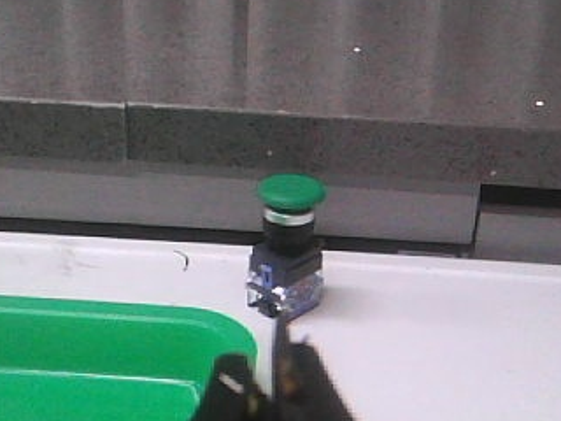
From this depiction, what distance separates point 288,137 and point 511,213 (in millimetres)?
154

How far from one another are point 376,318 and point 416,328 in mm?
24

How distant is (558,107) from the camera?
0.562 meters

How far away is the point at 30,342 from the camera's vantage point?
430mm

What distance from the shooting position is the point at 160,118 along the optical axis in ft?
1.744

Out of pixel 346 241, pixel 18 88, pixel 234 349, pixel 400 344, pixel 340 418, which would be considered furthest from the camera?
pixel 346 241

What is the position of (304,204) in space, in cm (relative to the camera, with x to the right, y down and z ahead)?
(1.3, -0.3, 46.2)

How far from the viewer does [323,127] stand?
20.86 inches

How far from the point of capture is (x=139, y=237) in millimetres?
587

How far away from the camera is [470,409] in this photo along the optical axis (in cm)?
43.0

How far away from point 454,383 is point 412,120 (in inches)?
6.48

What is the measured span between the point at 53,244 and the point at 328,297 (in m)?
0.185

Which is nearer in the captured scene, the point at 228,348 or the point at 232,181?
the point at 228,348

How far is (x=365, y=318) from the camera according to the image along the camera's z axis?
501 millimetres

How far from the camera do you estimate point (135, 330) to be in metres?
0.429

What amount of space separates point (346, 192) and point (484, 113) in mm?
100

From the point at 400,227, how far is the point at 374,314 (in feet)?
0.284

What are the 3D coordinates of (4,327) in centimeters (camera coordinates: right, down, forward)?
(-13.7, 5.8, 42.9)

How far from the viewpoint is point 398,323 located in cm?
49.8

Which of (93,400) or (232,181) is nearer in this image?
(93,400)

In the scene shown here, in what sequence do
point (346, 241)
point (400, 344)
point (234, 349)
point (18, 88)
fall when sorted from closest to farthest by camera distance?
1. point (234, 349)
2. point (400, 344)
3. point (18, 88)
4. point (346, 241)

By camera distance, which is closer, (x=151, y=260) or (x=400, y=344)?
(x=400, y=344)

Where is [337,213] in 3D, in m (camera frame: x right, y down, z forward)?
(0.038, 0.002, 0.570)
